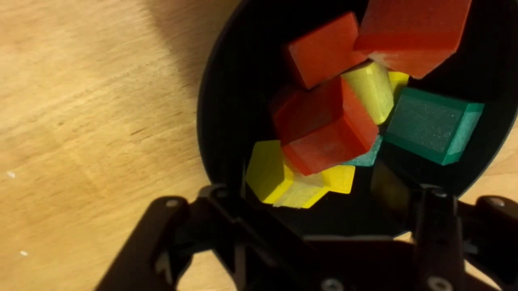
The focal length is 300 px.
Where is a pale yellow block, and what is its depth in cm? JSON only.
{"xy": [372, 93], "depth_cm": 16.3}
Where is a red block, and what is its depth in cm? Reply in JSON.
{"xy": [323, 133], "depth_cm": 14.4}
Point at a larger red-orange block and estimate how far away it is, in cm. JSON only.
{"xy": [412, 36], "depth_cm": 13.7}
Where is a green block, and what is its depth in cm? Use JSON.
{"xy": [429, 123], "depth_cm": 17.5}
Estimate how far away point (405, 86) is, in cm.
18.6
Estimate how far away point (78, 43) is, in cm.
17.7
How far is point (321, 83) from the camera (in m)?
0.163
